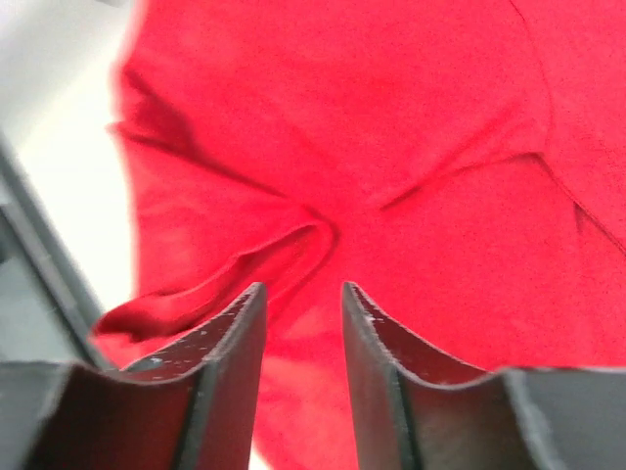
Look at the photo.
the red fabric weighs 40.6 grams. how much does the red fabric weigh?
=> it weighs 40.6 grams.
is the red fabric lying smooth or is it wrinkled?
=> wrinkled, with some folds
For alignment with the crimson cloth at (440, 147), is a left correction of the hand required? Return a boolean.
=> false
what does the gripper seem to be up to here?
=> it looks like it's handling a red cloth, maybe to fold it or straighten it out.
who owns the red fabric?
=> i can't tell who owns it from a photo.
